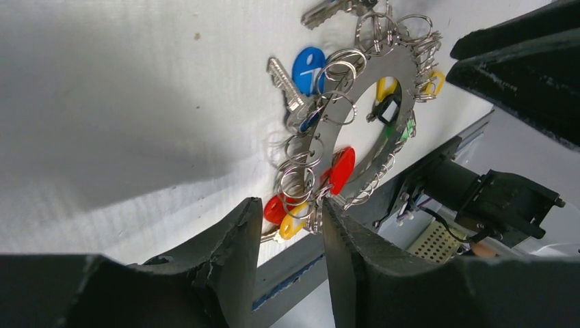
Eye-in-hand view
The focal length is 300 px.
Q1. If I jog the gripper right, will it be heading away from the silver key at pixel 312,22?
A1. No.

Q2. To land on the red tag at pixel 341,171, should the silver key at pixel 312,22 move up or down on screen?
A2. down

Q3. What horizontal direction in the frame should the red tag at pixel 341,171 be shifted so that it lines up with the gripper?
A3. left

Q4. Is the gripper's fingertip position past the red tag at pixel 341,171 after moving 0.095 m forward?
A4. Yes.

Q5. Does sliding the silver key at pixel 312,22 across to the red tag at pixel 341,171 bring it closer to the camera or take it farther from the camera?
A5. farther

